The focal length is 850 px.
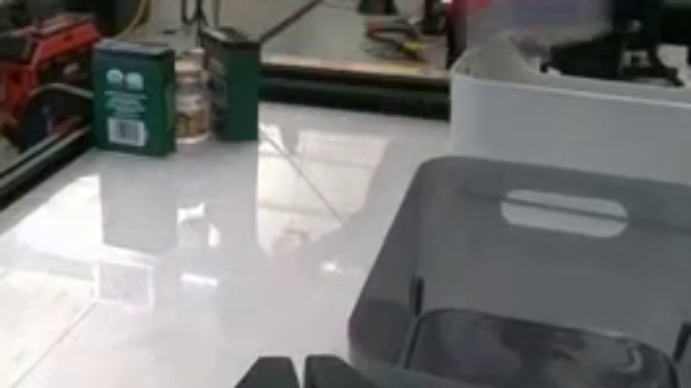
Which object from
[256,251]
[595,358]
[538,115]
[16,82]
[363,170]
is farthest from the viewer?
[16,82]

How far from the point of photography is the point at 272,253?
1.632 ft

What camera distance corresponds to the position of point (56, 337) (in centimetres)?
40.3

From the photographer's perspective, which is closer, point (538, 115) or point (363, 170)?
point (538, 115)

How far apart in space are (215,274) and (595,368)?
0.202 meters

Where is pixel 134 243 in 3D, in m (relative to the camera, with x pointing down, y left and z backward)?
(0.030, 0.129, -0.502)

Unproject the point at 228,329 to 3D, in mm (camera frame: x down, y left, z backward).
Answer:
(68, 60, -420)

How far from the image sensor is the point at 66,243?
496 mm

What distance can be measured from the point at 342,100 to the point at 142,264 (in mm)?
335

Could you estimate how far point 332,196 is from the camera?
57.9cm

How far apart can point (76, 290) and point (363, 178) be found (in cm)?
23.7

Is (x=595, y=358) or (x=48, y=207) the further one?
(x=48, y=207)

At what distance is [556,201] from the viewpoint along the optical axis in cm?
42.3

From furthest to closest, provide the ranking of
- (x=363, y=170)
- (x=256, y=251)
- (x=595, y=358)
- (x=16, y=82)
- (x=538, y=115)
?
(x=16, y=82), (x=363, y=170), (x=538, y=115), (x=256, y=251), (x=595, y=358)

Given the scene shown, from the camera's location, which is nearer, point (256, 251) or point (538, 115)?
point (256, 251)

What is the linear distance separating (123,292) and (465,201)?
185mm

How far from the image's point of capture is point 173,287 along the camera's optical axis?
1.492 ft

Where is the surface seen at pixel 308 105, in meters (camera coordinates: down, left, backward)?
(-0.079, 0.036, -0.774)

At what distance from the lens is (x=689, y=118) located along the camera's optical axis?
0.541 metres

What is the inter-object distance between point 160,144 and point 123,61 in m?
0.067

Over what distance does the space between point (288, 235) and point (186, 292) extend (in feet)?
0.299

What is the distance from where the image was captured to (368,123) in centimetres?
72.0

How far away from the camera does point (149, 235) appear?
0.510 m
